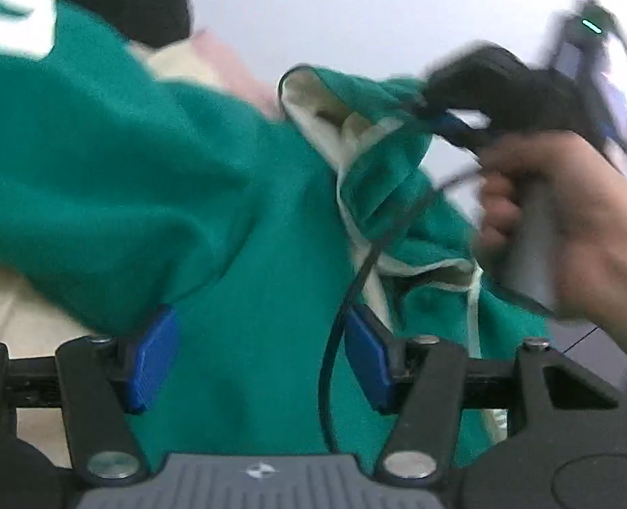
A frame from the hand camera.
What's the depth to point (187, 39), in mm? Point (187, 39) lies at roughly 449 millimetres from the camera.
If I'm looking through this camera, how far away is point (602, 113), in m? Point (602, 113) appears at a camera distance of 0.227 metres.
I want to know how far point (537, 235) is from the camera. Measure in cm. Point (537, 235) lies at roughly 21.9 centimetres from the camera.
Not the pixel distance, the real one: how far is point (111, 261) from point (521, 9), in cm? Straight-line distance, point (111, 261) to point (521, 9): 158.7 centimetres.
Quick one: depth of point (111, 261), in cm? In camera coordinates, point (111, 261) has a depth of 17.9 centimetres.
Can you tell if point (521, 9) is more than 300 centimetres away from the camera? no
